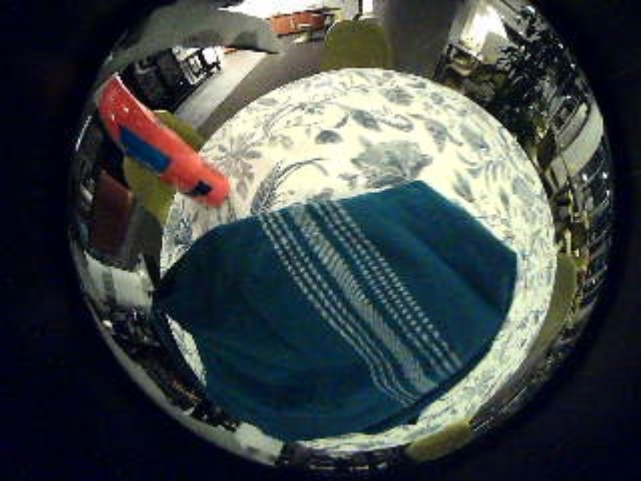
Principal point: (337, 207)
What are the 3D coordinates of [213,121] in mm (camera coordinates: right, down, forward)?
(-1677, -1042, 1428)

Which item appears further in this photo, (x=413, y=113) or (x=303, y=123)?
(x=413, y=113)

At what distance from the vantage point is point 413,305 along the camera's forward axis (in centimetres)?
8.6

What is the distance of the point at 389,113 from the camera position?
0.779 ft

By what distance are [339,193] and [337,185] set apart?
1.1 cm

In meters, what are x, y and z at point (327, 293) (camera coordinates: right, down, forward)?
(-0.011, 0.072, 0.106)

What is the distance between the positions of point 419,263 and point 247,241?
0.139m

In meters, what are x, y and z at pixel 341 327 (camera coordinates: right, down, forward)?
(0.000, 0.101, 0.098)

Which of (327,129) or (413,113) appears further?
(413,113)

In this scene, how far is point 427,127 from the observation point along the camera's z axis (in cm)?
23.2

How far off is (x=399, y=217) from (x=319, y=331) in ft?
0.382

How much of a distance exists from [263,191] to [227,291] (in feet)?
0.402

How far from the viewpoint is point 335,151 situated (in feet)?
0.663

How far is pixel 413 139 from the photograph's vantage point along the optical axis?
8.56 inches

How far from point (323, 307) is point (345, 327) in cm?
2.5

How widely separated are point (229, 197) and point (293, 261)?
140 millimetres

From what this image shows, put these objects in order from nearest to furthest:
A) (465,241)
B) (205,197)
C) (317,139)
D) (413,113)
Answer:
(465,241) → (205,197) → (317,139) → (413,113)

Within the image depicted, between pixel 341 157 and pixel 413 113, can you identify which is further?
pixel 413 113

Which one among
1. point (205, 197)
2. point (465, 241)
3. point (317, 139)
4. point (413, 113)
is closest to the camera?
point (465, 241)

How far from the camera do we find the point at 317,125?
218 millimetres

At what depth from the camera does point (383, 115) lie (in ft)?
0.769

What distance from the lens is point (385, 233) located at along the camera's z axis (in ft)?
0.377

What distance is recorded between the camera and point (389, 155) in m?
0.203
